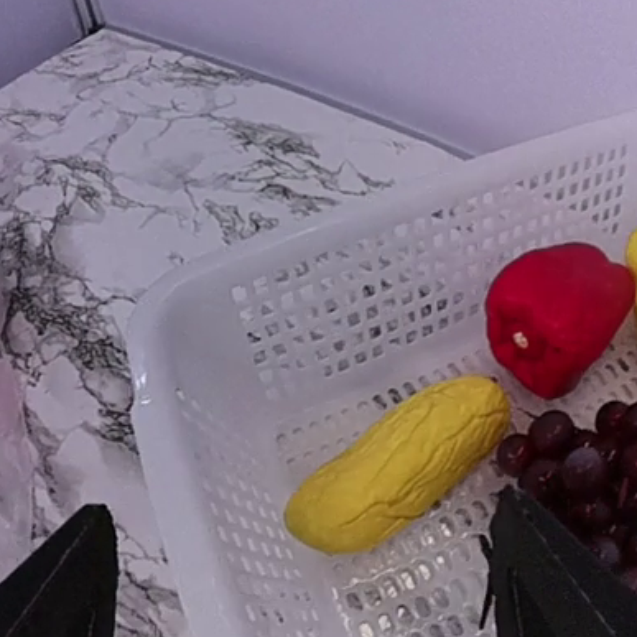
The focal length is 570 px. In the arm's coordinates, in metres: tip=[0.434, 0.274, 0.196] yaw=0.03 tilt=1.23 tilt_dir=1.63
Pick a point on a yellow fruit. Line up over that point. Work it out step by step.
Yellow fruit: pixel (410, 458)
Where the gripper would land: (331, 627)
Error right in the image ≈ 0.039 m
Error up in the image ≈ 0.068 m
Image right, in the arm's axes = (cos(yaw), sin(yaw)) = (cos(0.03), sin(0.03)) = (1.000, 0.030)
Image up, in the arm's axes = (-sin(yaw), cos(yaw)) = (-0.030, 1.000)
Move = error right × image right + error up × image up = 0.039 × (1.000, 0.030) + 0.068 × (-0.030, 1.000) = (0.037, 0.069) m
New position = tip + move = (0.434, 0.274) + (0.037, 0.069) = (0.471, 0.343) m
Length of the move = √(0.037² + 0.069²) = 0.078 m
Lined up to begin with (within 0.02 m)? 0.078 ≥ 0.02, so no
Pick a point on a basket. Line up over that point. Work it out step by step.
Basket: pixel (275, 346)
Where the gripper would land: (331, 627)
Error right in the image ≈ -0.020 m
Error up in the image ≈ 0.131 m
Image right, in the arm's axes = (cos(yaw), sin(yaw)) = (cos(0.03), sin(0.03)) = (1.000, 0.030)
Image up, in the arm's axes = (-sin(yaw), cos(yaw)) = (-0.030, 1.000)
Move = error right × image right + error up × image up = -0.020 × (1.000, 0.030) + 0.131 × (-0.030, 1.000) = (-0.024, 0.130) m
New position = tip + move = (0.434, 0.274) + (-0.024, 0.130) = (0.410, 0.404) m
Length of the move = √((-0.024)² + 0.130²) = 0.132 m
Lined up to begin with (within 0.02 m)? 0.132 ≥ 0.02, so no
